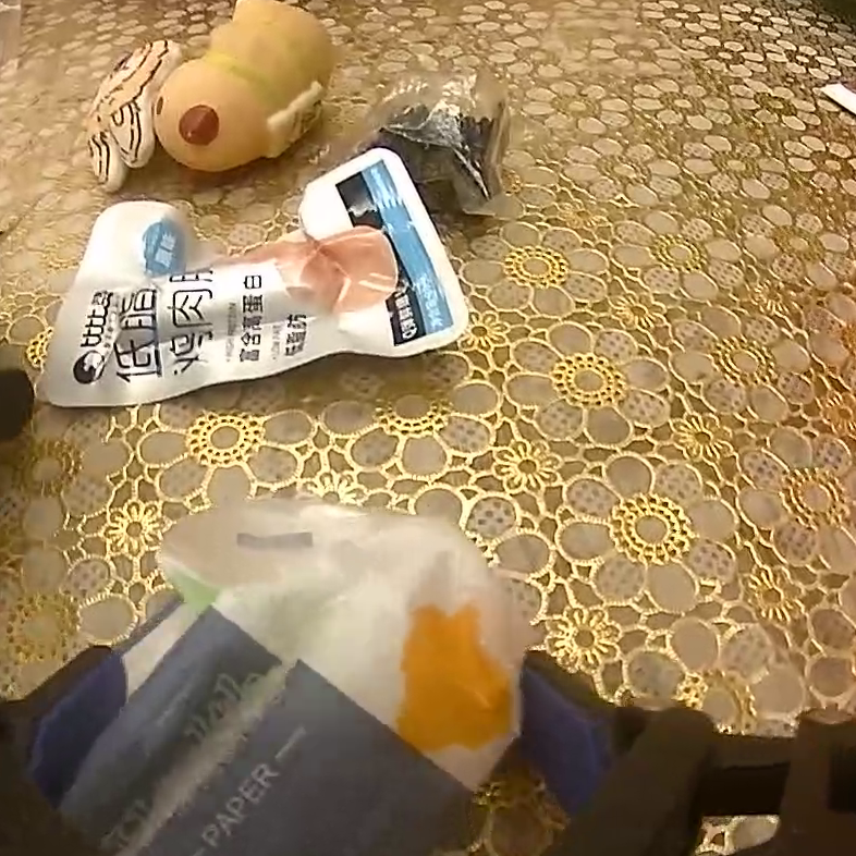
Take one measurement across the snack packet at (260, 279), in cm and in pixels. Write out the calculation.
True size ≈ 11.1 cm
Edge pixels: (56, 322), (440, 243)
Apparent size = √((440 − 56)² + (322 − 243)²) = 392 px
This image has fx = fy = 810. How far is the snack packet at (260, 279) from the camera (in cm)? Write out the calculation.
Distance = focal length × true size ÷ apparent size = 810 × 11.1 ÷ 392 = 22.9 cm
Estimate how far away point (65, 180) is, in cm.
29.1
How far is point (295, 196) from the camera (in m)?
0.267
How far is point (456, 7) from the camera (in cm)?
35.4
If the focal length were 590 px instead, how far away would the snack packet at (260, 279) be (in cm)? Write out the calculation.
Distance = focal length × true size ÷ apparent size = 590 × 11.1 ÷ 392 = 16.7 cm
